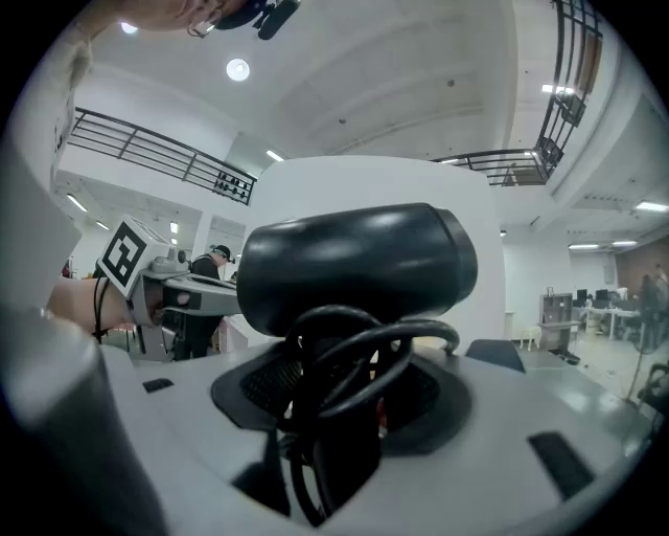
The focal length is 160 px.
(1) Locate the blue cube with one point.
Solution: not in this picture
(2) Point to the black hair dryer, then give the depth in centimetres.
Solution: x=355, y=266, 8 centimetres
